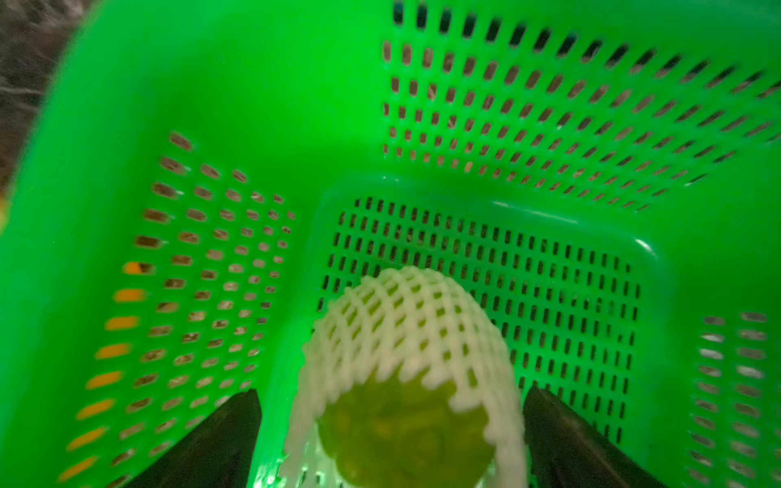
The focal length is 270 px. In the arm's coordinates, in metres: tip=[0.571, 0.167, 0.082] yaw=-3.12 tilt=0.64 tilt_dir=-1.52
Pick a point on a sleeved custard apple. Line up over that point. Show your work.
Sleeved custard apple: at (405, 427)
Where the gripper would land: (388, 406)
Offset right in the image ≈ 0.005 m
Offset up in the image ≈ 0.005 m, ignoring height (the point only appears below the landing spot because of the viewpoint)
Image right, in the arm's axes = (cos(yaw), sin(yaw)) = (cos(-3.12), sin(-3.12)) = (-1.000, -0.022)
Image up, in the arm's axes = (-sin(yaw), cos(yaw)) = (0.022, -1.000)
Move = offset right * image right + offset up * image up = 0.005 * (-1.000, -0.022) + 0.005 * (0.022, -1.000) = (-0.005, -0.005) m
Goal = tip + move = (0.571, 0.167) + (-0.005, -0.005) = (0.566, 0.162) m
Length of the move = sqrt((-0.005)^2 + (-0.005)^2) = 0.007 m
Lined up to begin with (within 0.02 m)? 0.007 < 0.02, so yes
